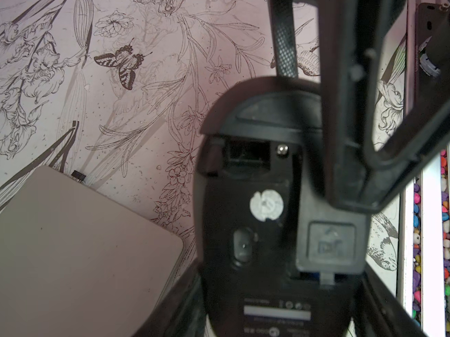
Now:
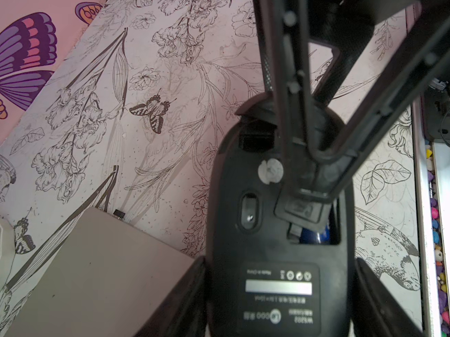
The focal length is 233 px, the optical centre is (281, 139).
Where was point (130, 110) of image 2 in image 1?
[95, 59]
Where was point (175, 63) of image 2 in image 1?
[152, 12]
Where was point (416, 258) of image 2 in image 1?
[395, 240]
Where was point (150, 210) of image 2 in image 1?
[116, 174]
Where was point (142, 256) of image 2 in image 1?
[106, 224]
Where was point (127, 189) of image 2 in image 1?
[88, 149]
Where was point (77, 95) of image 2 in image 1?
[27, 33]
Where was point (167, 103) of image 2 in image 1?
[140, 56]
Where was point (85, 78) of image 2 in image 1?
[37, 14]
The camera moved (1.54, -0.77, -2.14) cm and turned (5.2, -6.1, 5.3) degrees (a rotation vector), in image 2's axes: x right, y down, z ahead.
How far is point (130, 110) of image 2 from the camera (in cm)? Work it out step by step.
Same point in image 1: (95, 59)
Lens distortion: small, but non-square pixels can throw off triangulation
Depth by eye ~ 40.9 cm
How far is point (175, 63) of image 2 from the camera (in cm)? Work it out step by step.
Same point in image 1: (152, 12)
Lens distortion: small, but non-square pixels can throw off triangulation
Depth by eye ~ 44.4 cm
